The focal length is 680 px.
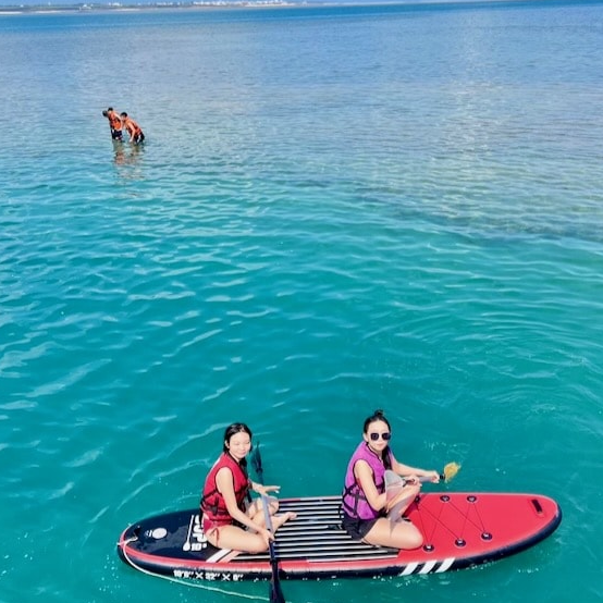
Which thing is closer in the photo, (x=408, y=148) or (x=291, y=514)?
(x=291, y=514)

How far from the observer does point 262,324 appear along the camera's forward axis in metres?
15.0

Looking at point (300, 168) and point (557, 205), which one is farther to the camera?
point (300, 168)

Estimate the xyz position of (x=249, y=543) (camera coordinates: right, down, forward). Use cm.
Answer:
(-67, 313, 872)

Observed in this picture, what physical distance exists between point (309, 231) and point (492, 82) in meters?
33.3

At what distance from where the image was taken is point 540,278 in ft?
54.7

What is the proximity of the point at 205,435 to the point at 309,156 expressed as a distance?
64.3 ft

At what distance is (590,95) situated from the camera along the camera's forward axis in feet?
133

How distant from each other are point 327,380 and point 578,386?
4.60m

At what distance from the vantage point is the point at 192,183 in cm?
2548

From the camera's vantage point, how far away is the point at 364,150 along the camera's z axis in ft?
96.6

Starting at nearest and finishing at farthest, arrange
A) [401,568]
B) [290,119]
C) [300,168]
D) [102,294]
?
[401,568] < [102,294] < [300,168] < [290,119]

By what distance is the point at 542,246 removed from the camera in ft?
60.7

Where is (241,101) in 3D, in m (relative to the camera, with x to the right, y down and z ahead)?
(-3.83, -12.68, 43.62)

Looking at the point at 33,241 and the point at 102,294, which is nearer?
the point at 102,294

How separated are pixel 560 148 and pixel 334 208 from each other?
38.9 ft

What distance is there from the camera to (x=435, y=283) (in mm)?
16537

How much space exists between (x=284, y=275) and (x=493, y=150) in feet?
49.0

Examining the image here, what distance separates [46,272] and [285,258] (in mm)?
6293

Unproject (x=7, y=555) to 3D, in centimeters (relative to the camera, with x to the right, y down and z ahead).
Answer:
(-401, 346, 926)

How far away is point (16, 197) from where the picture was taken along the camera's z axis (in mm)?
24343

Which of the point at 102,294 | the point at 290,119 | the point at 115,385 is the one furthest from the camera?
the point at 290,119

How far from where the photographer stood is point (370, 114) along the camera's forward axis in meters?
37.8
